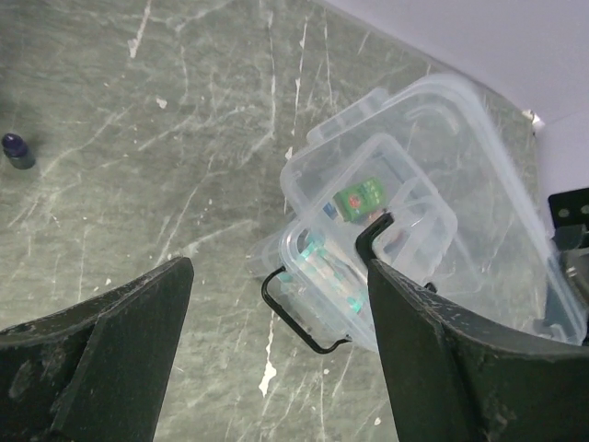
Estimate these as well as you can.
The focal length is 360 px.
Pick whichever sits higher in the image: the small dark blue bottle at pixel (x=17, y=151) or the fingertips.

The small dark blue bottle at pixel (x=17, y=151).

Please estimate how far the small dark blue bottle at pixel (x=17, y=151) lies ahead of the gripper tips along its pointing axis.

0.176 meters.

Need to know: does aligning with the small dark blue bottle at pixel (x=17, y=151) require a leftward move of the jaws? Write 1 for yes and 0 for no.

1

